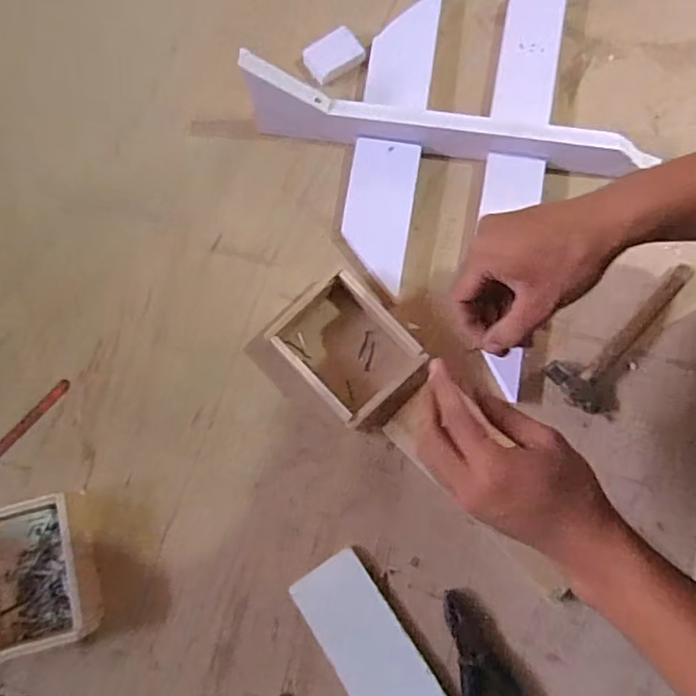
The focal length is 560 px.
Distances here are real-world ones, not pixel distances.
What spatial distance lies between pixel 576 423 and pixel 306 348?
0.283 meters

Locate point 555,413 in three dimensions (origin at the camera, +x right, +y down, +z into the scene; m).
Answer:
(0.211, 0.066, 0.567)

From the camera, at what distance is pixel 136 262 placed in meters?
0.614

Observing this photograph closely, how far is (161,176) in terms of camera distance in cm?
63.7

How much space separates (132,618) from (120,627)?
13 millimetres

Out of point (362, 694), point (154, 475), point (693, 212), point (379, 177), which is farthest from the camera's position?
point (379, 177)

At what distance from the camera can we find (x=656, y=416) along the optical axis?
0.562 metres

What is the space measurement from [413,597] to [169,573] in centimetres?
23.2

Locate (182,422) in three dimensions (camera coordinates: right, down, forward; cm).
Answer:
(-16.7, 7.5, 56.4)

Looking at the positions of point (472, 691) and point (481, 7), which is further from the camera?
point (481, 7)

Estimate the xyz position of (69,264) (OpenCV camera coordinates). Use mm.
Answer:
(-307, -92, 615)

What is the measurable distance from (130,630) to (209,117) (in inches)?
21.57

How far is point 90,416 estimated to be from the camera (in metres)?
0.568

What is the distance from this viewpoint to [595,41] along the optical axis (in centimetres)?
64.6

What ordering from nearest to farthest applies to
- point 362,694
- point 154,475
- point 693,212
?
point 693,212 < point 362,694 < point 154,475

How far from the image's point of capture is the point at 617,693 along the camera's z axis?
517mm

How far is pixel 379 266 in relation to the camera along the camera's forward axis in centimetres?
58.3

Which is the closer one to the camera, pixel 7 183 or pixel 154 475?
pixel 154 475

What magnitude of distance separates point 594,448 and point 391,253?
0.284m

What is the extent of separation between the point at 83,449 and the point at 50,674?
199mm

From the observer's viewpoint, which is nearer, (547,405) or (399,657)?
(399,657)

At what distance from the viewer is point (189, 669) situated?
19.26 inches

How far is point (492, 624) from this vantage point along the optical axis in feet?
1.739
